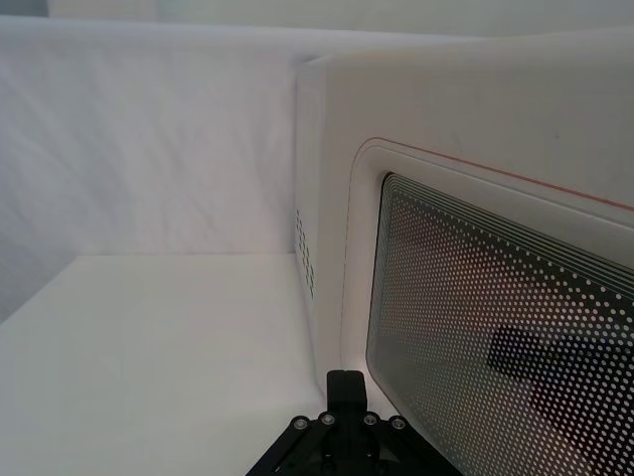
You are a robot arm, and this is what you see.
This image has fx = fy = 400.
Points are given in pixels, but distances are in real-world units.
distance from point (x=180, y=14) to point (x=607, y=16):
64.1 cm
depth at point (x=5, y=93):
45.9 cm
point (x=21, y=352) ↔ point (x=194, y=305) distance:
15.6 cm
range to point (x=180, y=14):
54.2 cm
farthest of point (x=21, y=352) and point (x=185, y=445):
point (x=21, y=352)
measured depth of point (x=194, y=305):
43.7 cm
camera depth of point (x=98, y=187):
51.4 cm
